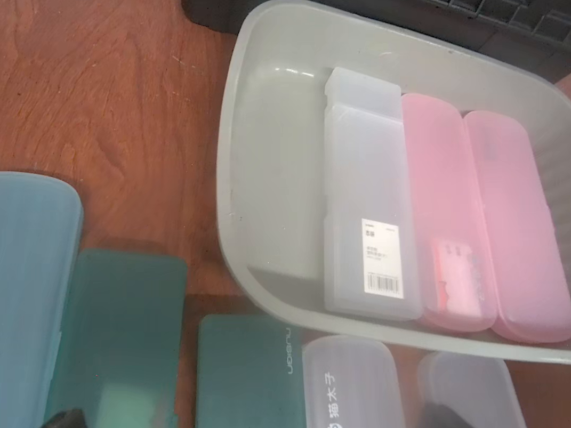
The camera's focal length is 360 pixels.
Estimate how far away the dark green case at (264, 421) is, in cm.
21.9
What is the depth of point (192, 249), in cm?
26.9
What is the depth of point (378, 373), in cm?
25.3
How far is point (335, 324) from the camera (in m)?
0.211
